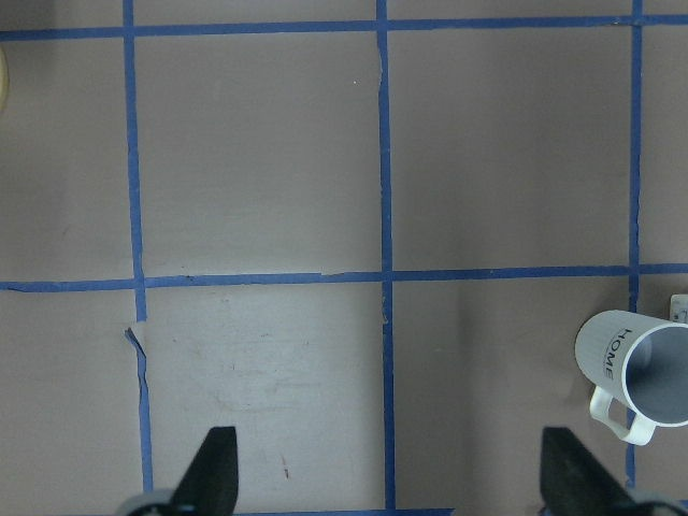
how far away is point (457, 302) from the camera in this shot 48.4 cm.
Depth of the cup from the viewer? 48.1 cm.
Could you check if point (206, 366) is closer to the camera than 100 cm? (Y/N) Y.
